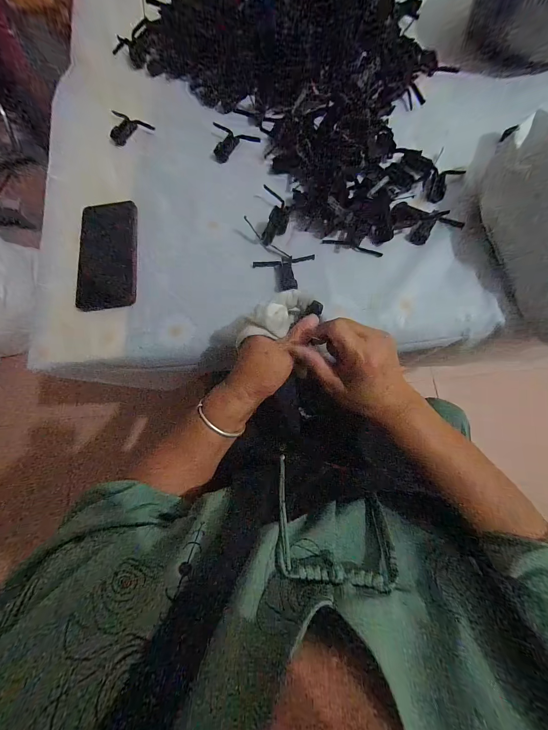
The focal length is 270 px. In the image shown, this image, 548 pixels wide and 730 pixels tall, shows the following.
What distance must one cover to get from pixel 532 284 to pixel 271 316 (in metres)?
0.326

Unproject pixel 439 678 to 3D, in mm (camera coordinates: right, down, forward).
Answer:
(89, 168, 143)

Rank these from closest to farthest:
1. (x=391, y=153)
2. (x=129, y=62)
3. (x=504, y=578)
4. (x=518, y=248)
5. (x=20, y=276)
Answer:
(x=504, y=578) < (x=518, y=248) < (x=391, y=153) < (x=129, y=62) < (x=20, y=276)

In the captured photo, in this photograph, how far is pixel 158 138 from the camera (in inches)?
17.17

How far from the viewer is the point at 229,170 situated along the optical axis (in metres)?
0.415

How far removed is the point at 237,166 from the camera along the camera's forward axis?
1.362ft

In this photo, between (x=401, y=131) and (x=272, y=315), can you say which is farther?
(x=401, y=131)

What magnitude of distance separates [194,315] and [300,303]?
157 millimetres

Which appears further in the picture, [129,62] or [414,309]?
[129,62]

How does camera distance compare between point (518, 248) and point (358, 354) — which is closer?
point (358, 354)

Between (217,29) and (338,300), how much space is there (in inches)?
19.22

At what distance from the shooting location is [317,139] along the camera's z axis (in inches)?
15.34

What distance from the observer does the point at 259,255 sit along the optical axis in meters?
0.373

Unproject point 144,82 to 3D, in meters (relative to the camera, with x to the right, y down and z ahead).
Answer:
(-0.224, -0.488, 0.461)

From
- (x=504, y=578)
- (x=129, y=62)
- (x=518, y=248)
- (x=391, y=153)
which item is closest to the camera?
(x=504, y=578)

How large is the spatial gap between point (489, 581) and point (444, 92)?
66.6 cm

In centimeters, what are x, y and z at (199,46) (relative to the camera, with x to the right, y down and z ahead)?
(-12.4, -52.5, 44.0)

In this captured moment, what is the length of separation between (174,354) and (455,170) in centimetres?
49.8

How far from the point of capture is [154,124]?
440 millimetres

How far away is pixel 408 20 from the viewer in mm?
472

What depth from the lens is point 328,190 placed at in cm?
37.8

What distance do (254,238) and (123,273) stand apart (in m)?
0.189

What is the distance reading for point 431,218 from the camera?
374mm
